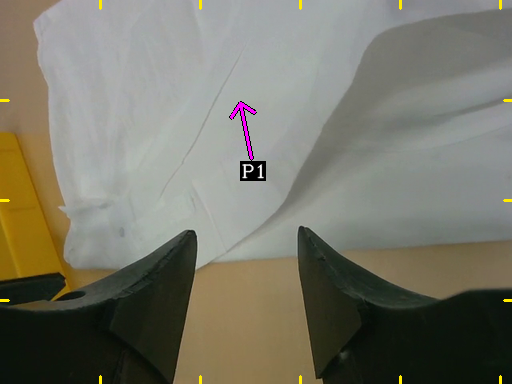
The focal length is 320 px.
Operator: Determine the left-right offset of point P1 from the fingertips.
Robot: 0.8 cm to the left
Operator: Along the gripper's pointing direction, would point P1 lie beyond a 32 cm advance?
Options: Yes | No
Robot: No
